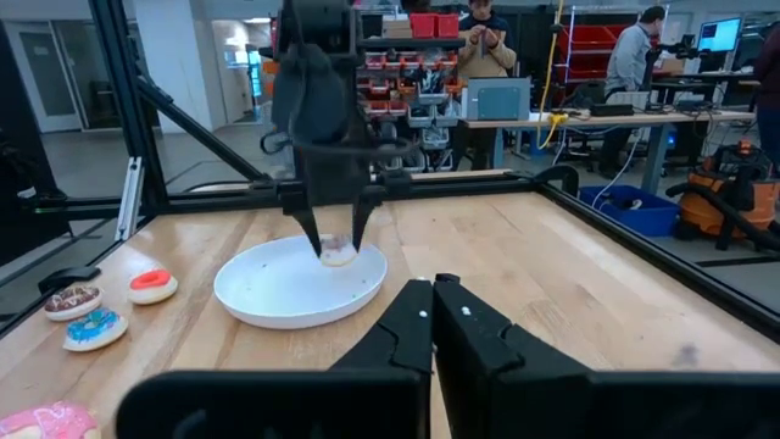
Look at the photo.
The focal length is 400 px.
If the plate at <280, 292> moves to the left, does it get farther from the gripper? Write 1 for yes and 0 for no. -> 1
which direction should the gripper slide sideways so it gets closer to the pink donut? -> Left.
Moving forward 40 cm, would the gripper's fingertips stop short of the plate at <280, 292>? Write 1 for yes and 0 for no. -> 0
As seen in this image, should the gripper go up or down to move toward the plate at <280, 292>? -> Down.
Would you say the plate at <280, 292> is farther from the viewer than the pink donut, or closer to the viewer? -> Farther.
